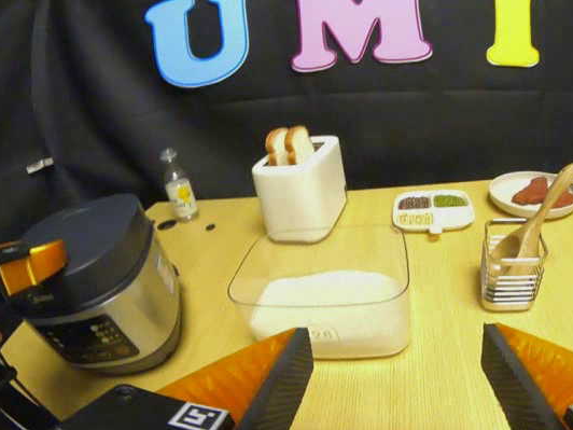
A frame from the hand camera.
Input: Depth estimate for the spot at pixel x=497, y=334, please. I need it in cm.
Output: Roughly 11.2 centimetres from the viewpoint.
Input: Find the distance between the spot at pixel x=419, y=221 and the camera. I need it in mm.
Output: Maybe 615 millimetres.
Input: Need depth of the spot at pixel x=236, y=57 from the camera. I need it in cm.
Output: It's about 80.8 centimetres away.
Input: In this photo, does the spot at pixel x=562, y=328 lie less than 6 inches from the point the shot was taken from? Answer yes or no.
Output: no
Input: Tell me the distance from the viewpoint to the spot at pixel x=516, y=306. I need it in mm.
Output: The depth is 357 millimetres.
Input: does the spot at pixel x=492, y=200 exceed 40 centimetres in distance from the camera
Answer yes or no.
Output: yes
